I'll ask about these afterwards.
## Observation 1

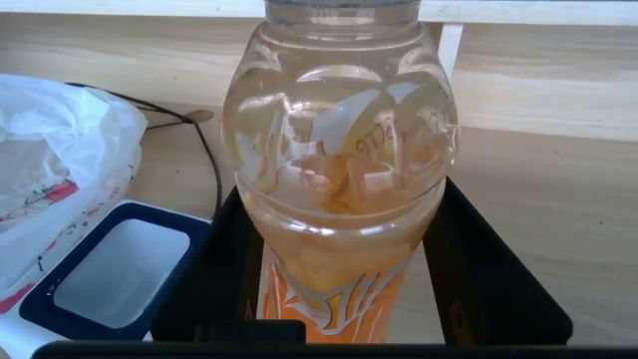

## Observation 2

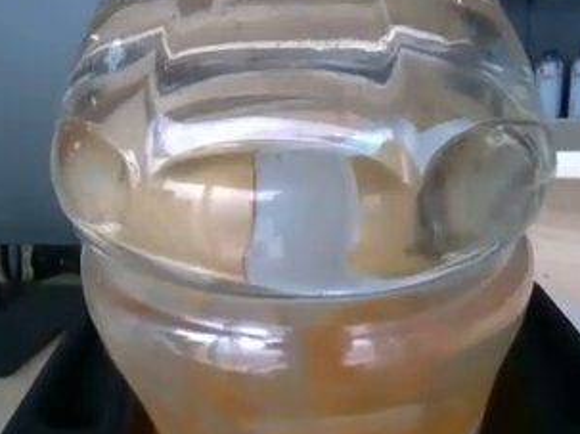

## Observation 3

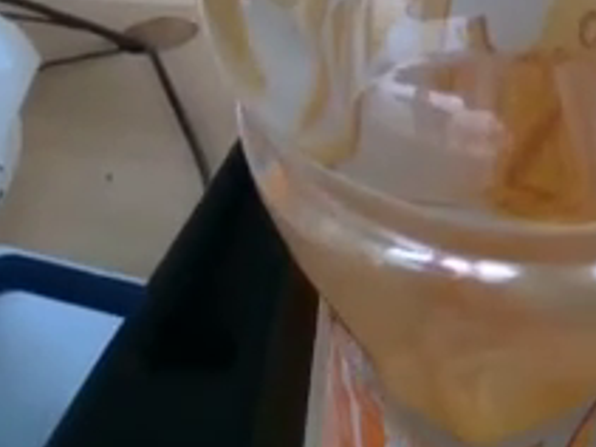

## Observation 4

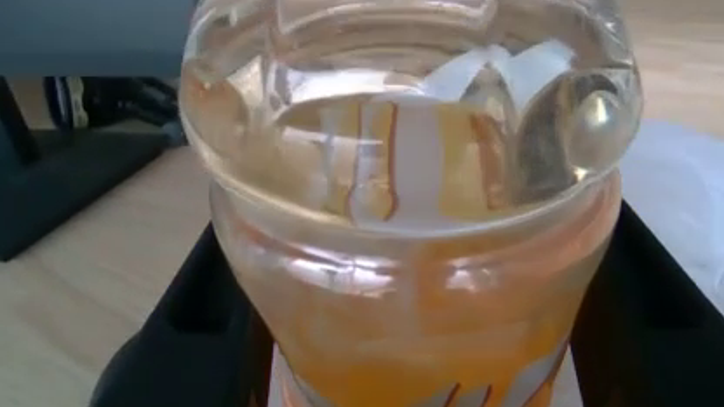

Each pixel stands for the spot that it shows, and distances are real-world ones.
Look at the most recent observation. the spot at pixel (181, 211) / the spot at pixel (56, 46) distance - 5.3 inches
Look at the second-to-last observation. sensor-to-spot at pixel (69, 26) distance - 24.0 inches
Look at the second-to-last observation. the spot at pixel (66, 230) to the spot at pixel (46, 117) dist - 4.2 inches
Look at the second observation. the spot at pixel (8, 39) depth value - 22.1 inches
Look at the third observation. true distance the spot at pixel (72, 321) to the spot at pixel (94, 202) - 7.0 inches
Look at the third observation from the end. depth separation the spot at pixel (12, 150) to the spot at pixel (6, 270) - 6.4 inches
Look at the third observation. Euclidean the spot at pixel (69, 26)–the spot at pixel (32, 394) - 15.2 inches
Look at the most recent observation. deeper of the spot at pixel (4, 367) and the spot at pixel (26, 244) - the spot at pixel (26, 244)
